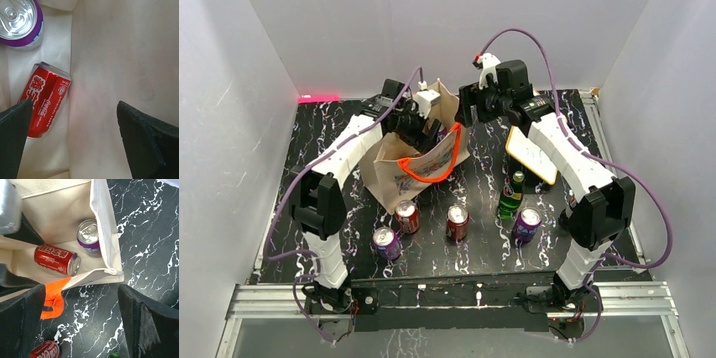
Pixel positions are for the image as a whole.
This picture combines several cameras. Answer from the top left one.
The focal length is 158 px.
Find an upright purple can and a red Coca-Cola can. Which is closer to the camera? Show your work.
Upright purple can: pixel (12, 18), depth ≈ 16.3 cm
Red Coca-Cola can: pixel (44, 101), depth ≈ 22.9 cm
Comparison: 16.3 < 22.9
Closer to the camera: upright purple can
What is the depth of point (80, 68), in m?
0.254
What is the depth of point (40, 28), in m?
0.181
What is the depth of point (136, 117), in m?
0.101
